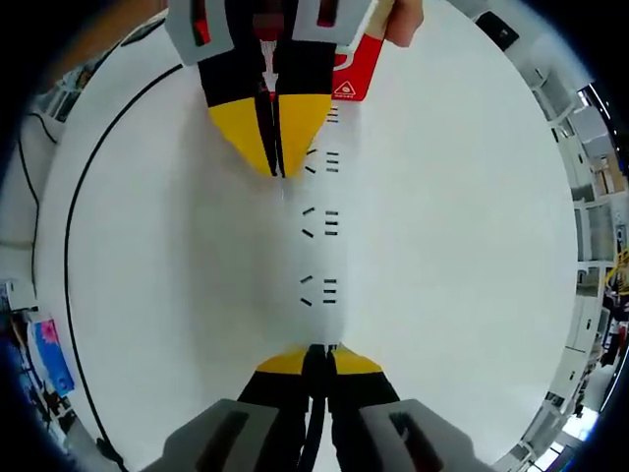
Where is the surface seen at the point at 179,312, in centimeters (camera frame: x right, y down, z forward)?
(-9.7, 4.5, 11.8)

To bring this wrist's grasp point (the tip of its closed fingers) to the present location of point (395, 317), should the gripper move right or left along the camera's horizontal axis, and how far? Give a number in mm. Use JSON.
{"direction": "right", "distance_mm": 42}

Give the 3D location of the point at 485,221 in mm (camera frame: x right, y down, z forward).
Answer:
(149, -23, 139)

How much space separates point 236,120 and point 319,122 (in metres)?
0.04

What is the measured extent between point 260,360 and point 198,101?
214 mm

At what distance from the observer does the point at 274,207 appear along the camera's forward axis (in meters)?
0.13

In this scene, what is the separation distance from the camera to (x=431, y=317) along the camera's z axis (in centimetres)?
13.1

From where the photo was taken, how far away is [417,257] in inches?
5.19

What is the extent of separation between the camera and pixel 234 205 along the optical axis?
12.5 centimetres

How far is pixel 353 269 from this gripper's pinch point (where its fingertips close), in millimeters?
43

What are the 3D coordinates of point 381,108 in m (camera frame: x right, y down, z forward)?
(0.053, -0.114, 0.136)

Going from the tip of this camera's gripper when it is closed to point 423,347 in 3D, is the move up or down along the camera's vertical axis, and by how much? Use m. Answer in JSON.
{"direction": "down", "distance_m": 0.020}

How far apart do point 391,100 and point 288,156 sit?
0.12m

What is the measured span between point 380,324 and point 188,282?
0.13 m

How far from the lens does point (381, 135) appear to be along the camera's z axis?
0.441 feet

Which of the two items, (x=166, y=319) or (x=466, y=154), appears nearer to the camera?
(x=166, y=319)

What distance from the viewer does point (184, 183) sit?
123mm

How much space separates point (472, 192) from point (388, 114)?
0.319 feet

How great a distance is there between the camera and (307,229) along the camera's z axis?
12.7cm

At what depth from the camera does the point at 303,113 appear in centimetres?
7.4

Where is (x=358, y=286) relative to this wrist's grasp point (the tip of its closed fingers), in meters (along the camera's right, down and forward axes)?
(0.015, -0.031, 0.000)

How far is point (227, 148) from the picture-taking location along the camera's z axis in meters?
0.13

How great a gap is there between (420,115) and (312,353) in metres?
0.20
